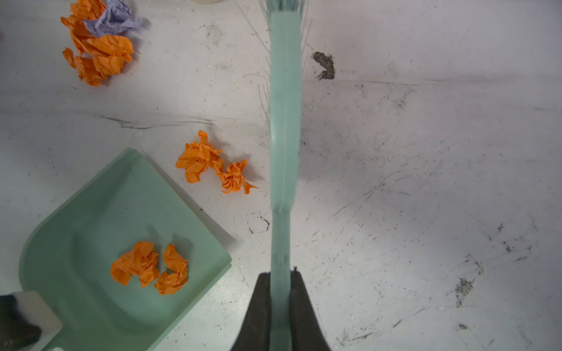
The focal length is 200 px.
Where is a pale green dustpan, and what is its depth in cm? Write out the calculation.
Position in the image: (121, 243)
Opposite edges: (56, 209), (166, 336)
Span in pixels = sqrt((166 - 56)^2 + (336 - 209)^2) = 168 px
True span ≈ 15.7 cm
Distance = focal length * true span / span in pixels = 200 * 15.7 / 168 = 18.7 cm
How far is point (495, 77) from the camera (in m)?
0.21
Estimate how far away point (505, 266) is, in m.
0.20
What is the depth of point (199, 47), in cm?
20.9
